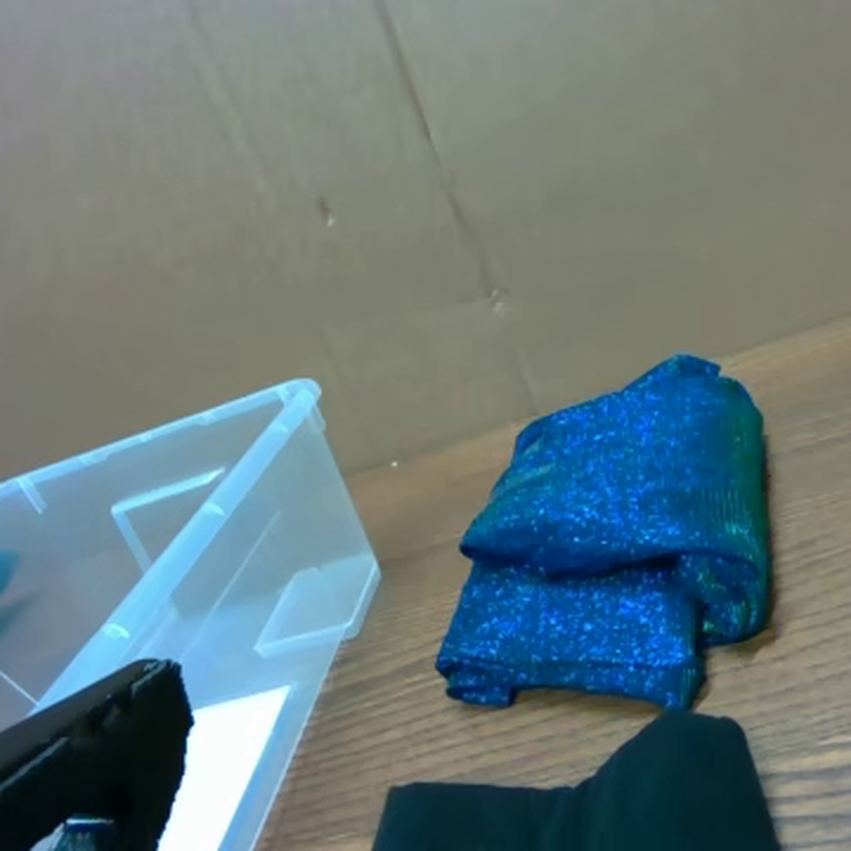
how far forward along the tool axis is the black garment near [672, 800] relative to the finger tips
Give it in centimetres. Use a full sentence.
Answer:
The remaining forward travel before the fingers are even with the black garment near [672, 800] is 12.0 cm.
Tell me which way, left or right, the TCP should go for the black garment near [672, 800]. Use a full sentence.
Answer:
Relative to the gripper, the black garment near [672, 800] is on the right.
